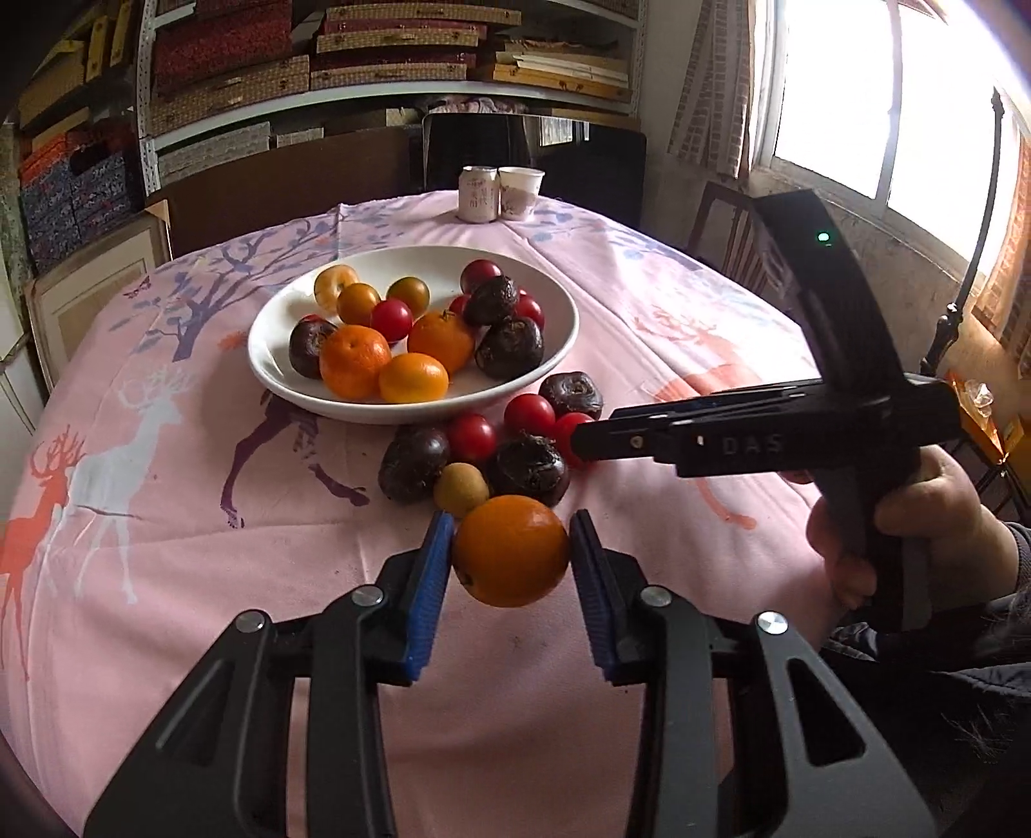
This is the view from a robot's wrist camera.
Q1. xyz of the paper cup relative to the camera, in mm, axes x forward, y right, z down.
A1. (542, 16, -377)

